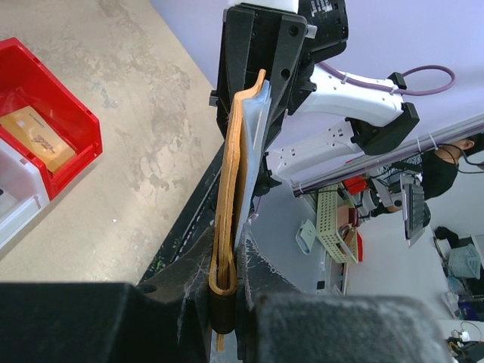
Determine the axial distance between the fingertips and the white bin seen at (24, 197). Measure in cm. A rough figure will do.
16 centimetres.
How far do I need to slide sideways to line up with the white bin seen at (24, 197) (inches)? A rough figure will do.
11 inches left.
